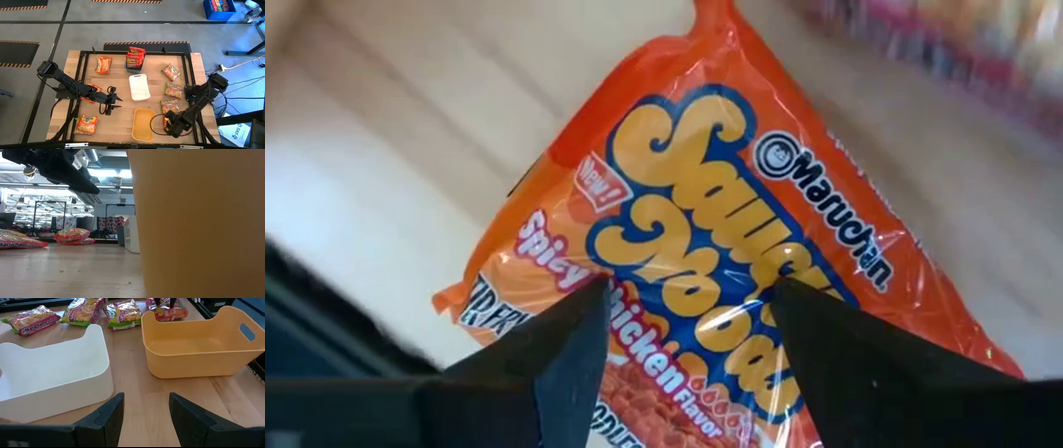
I need to point straight at the sharp orange packet @ [725, 249]. How much left/right, how much up/down? Right: 0.2 inches; up: 0.6 inches.
